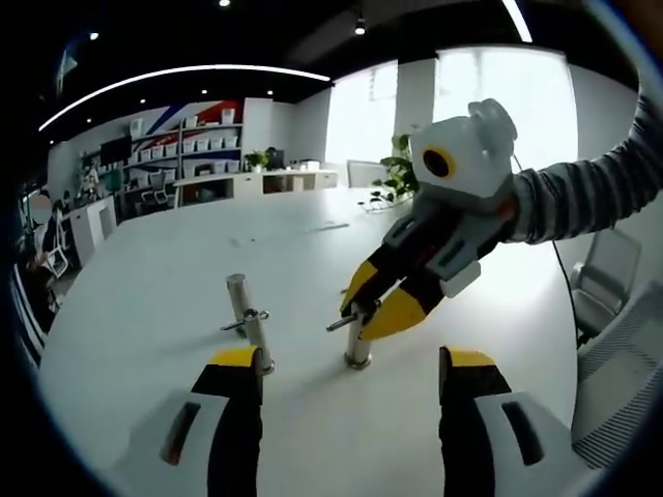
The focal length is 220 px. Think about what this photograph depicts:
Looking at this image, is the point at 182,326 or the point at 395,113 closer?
the point at 182,326

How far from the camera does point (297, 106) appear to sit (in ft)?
15.629

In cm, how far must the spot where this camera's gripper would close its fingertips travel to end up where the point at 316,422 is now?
7.3

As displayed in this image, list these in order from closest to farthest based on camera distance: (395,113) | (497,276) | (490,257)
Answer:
(497,276)
(490,257)
(395,113)

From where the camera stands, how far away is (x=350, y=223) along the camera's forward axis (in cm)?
60.6

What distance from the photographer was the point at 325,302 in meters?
0.271

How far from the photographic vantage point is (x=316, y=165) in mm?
3843

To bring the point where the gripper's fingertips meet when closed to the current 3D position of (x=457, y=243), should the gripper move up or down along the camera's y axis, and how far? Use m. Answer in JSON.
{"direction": "up", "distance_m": 0.065}

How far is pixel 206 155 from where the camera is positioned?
3.823 metres

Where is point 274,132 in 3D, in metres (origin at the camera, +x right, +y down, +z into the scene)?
(-1.806, -3.048, 4.706)

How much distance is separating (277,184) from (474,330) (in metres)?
3.930

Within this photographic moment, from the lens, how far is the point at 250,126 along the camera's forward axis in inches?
168.82

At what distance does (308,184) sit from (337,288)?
3375 mm

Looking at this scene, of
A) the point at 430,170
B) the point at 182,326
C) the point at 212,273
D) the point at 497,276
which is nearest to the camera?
the point at 430,170

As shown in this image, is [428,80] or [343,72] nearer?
[428,80]

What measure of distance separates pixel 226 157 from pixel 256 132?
987mm

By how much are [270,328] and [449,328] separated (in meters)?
0.205

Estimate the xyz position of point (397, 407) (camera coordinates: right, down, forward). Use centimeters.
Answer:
(4.1, 12.4, 14.2)

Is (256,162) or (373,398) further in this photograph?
(256,162)

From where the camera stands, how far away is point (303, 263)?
366 mm

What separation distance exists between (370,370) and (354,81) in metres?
4.548

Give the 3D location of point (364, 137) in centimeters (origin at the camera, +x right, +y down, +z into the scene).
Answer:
(31.1, -199.5, 339.6)

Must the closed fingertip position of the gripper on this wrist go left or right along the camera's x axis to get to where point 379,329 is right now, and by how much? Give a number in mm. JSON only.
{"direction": "right", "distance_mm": 20}

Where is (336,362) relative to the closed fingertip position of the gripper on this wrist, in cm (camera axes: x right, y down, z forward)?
(-1.3, 4.3, 7.0)

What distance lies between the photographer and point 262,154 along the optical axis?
2.916 meters

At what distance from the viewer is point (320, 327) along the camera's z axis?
0.229 m

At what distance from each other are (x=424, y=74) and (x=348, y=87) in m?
1.863
